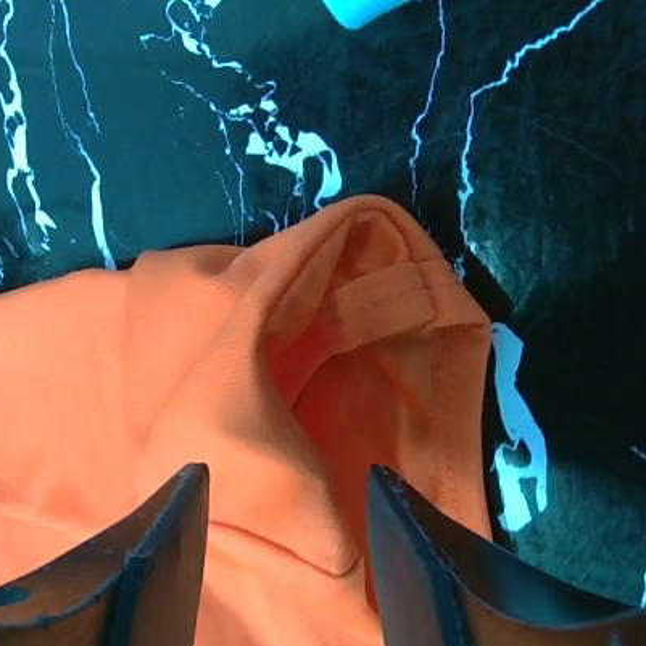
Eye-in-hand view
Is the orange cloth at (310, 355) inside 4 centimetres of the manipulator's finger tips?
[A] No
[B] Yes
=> [B]
